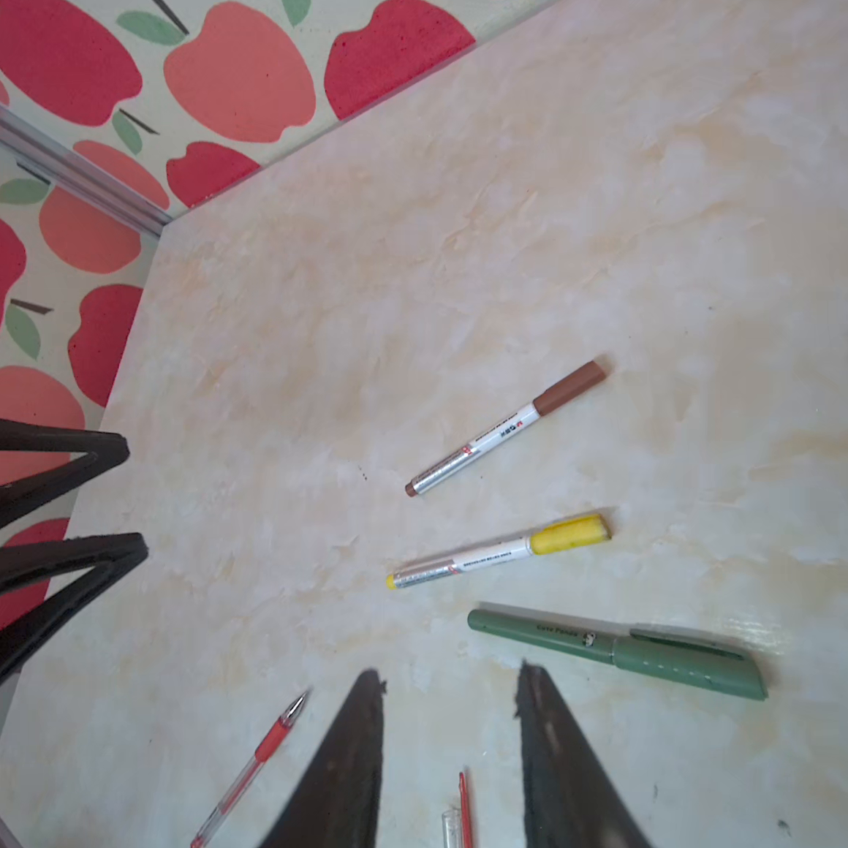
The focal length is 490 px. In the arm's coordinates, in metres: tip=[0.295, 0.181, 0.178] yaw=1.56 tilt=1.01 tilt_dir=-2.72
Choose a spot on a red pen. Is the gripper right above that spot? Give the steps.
Red pen: at (283, 725)
Going straight down, the gripper lands at: (645, 661)
Error right in the image ~ -0.244 m
Error up in the image ~ -0.040 m
Image right, in the arm's axes = (cos(yaw), sin(yaw)) = (cos(1.56), sin(1.56)) = (0.011, 1.000)
Image up, in the arm's axes = (-sin(yaw), cos(yaw)) = (-1.000, 0.011)
Move = error right * image right + error up * image up = -0.244 * (0.011, 1.000) + (-0.040) * (-1.000, 0.011) = (0.037, -0.244) m
New position = tip + move = (0.295, 0.181) + (0.037, -0.244) = (0.332, -0.063) m
Distance to move = sqrt(0.037**2 + (-0.244)**2) = 0.247 m
Lined up (within 0.02 m)? 0.247 >= 0.02, so no
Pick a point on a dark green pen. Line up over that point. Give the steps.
Dark green pen: at (678, 659)
Going straight down, the gripper lands at: (645, 661)
Error right in the image ~ 0.014 m
Error up in the image ~ 0.001 m
Image right, in the arm's axes = (cos(yaw), sin(yaw)) = (cos(1.56), sin(1.56)) = (0.011, 1.000)
Image up, in the arm's axes = (-sin(yaw), cos(yaw)) = (-1.000, 0.011)
Move = error right * image right + error up * image up = 0.014 * (0.011, 1.000) + 0.001 * (-1.000, 0.011) = (-0.001, 0.014) m
New position = tip + move = (0.295, 0.181) + (-0.001, 0.014) = (0.294, 0.195) m
Distance to move = sqrt((-0.001)**2 + 0.014**2) = 0.014 m
Lined up before the move (within 0.02 m)? 0.014 < 0.02, so yes
